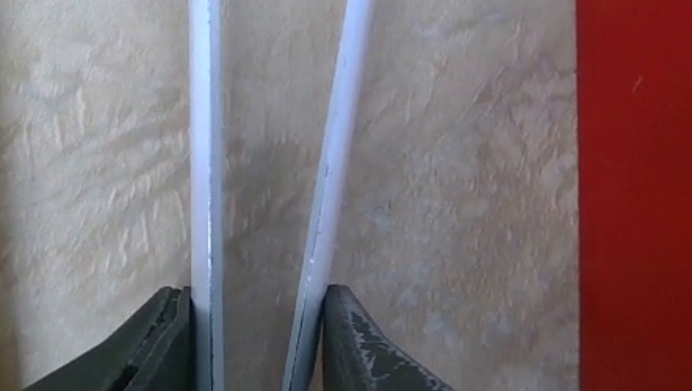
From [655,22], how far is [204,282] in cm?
11.2

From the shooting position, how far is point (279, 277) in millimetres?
155

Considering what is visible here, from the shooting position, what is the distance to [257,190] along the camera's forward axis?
0.16 metres

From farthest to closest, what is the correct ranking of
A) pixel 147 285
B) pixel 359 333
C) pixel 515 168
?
pixel 515 168 → pixel 147 285 → pixel 359 333

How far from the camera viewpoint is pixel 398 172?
0.539 feet

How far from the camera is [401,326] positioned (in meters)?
0.16

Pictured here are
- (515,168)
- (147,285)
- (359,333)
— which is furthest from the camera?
(515,168)

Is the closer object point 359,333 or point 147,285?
point 359,333

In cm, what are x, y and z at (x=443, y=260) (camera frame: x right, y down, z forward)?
(2.3, 1.6, 16.5)

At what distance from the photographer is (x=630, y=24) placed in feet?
0.51

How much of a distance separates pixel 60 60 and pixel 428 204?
9.3 centimetres

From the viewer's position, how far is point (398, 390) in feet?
0.29

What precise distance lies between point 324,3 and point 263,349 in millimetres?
84

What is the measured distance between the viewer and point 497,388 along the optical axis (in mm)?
165

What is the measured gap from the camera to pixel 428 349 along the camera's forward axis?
162mm

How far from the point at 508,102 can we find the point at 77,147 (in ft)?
0.34

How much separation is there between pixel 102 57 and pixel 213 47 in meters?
0.03

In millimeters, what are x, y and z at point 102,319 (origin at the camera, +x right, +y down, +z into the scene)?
(-55, 28, 147)

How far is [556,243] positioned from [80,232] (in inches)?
4.50

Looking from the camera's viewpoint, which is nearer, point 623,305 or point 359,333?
point 359,333

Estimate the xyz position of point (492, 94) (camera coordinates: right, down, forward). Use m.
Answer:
(0.036, -0.025, 0.171)

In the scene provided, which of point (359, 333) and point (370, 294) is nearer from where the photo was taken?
point (359, 333)

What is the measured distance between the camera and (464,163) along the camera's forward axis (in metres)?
0.17
